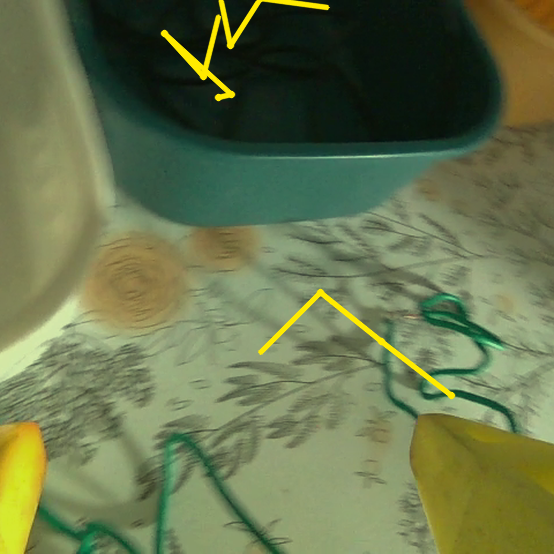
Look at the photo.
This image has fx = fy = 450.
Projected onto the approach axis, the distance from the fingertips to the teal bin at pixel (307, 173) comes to 75 millimetres.
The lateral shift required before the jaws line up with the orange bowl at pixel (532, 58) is 139 millimetres to the right.
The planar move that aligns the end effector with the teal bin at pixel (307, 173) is 26 millimetres to the right and 39 millimetres up.
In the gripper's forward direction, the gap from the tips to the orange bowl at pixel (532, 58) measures 154 millimetres.
